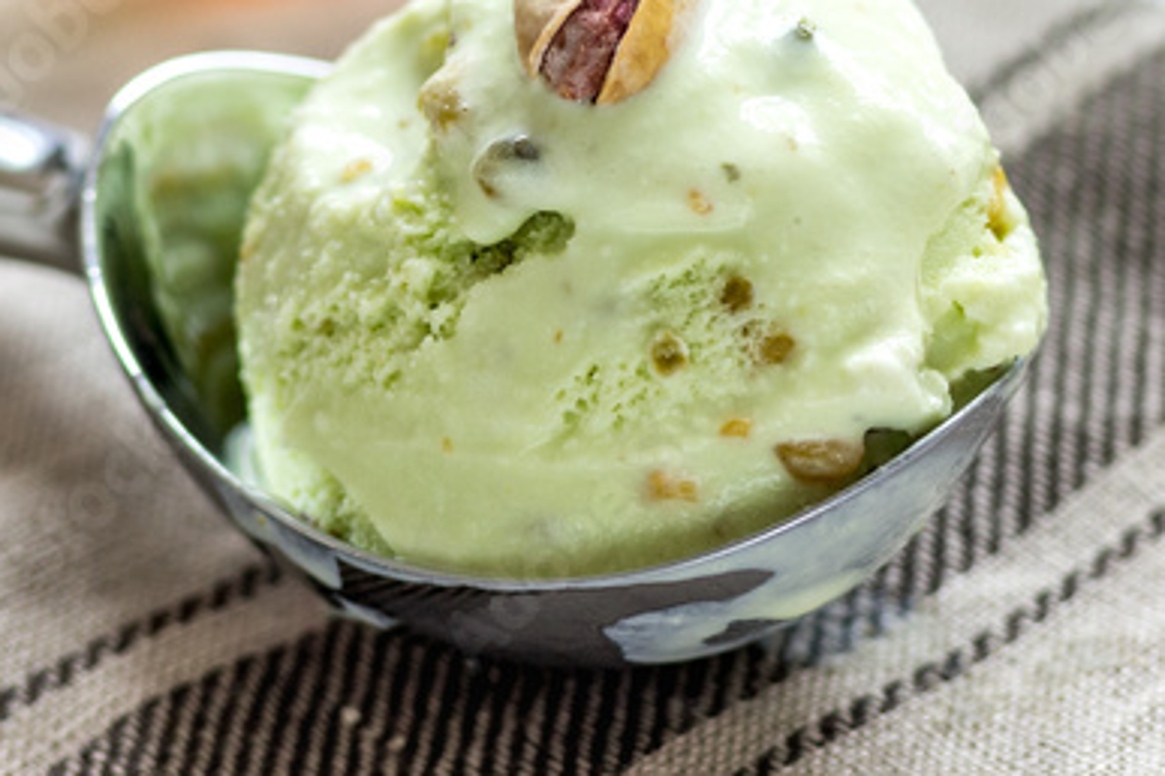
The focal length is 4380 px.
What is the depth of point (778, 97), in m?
0.27
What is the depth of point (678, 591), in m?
0.27
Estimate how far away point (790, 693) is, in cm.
28.6
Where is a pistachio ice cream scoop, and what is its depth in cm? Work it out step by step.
Location: (624, 251)
Edges: (245, 383), (985, 130)
Apparent size = √((985 - 245)² + (383 - 130)²) = 782 px
Real size ≈ 4.9 cm
Depth = focal length · real size / apparent size = 4380 · 4.9 / 782 = 27.4 cm
